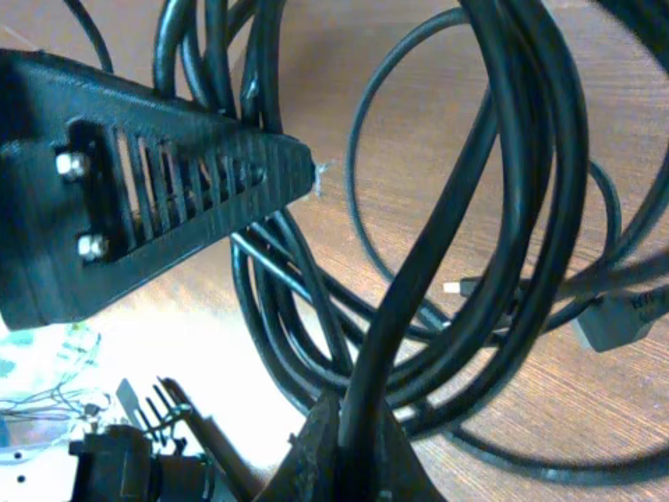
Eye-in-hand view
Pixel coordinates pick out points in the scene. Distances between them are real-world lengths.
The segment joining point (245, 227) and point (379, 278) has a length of 13.4 inches.
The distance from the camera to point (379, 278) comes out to 18.7 inches.
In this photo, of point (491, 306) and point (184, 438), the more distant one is point (184, 438).
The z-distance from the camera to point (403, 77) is 22.7 inches.
